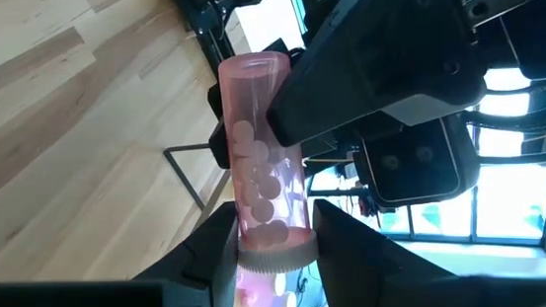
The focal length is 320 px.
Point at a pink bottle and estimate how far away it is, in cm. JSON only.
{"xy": [276, 243], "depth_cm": 9.1}
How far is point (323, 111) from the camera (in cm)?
10.2
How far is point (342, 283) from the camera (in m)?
0.08
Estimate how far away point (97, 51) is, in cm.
40.0
